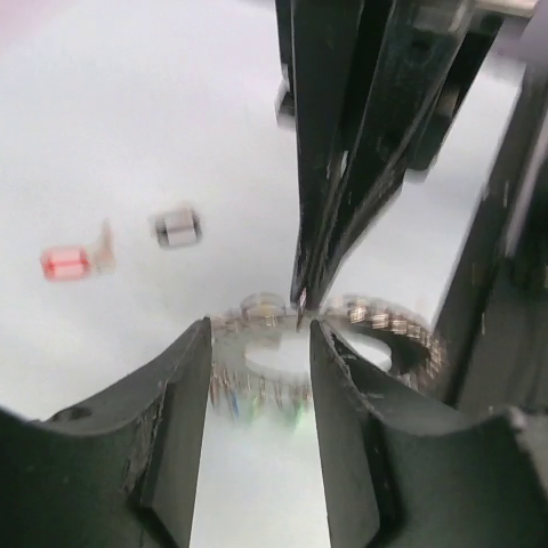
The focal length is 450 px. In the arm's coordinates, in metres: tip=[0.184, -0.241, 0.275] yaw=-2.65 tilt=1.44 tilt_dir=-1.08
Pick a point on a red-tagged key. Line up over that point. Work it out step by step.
Red-tagged key: pixel (67, 263)
Going straight down, the gripper lands at: (262, 466)
Gap right in the picture ~ -0.205 m
Gap up in the picture ~ 0.199 m
Picture right, in the arm's axes = (cos(yaw), sin(yaw)) = (cos(-2.65), sin(-2.65)) = (-0.882, -0.472)
Picture up, in the arm's axes = (-sin(yaw), cos(yaw)) = (0.472, -0.882)
Move = gap right * picture right + gap up * picture up = -0.205 * (-0.882, -0.472) + 0.199 * (0.472, -0.882) = (0.275, -0.079) m
Target = tip + move = (0.184, -0.241) + (0.275, -0.079) = (0.459, -0.320) m
Length of the move = sqrt(0.275**2 + (-0.079)**2) = 0.286 m
Lined up before moving (within 0.02 m)? 0.286 >= 0.02, so no
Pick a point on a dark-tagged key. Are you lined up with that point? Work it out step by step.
Dark-tagged key: pixel (177, 226)
Going straight down, the gripper lands at: (262, 466)
Gap right in the picture ~ -0.093 m
Gap up in the picture ~ 0.247 m
Picture right, in the arm's axes = (cos(yaw), sin(yaw)) = (cos(-2.65), sin(-2.65)) = (-0.882, -0.472)
Picture up, in the arm's axes = (-sin(yaw), cos(yaw)) = (0.472, -0.882)
Move = gap right * picture right + gap up * picture up = -0.093 * (-0.882, -0.472) + 0.247 * (0.472, -0.882) = (0.199, -0.174) m
Target = tip + move = (0.184, -0.241) + (0.199, -0.174) = (0.383, -0.415) m
Length of the move = sqrt(0.199**2 + (-0.174)**2) = 0.264 m
Lined up (within 0.02 m)? 0.264 >= 0.02, so no
